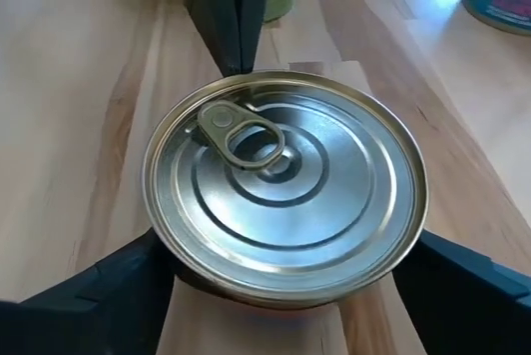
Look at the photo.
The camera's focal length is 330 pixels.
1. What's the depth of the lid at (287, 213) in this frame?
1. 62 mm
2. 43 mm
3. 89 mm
3. 89 mm
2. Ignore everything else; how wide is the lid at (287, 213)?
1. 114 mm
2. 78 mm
2. 78 mm
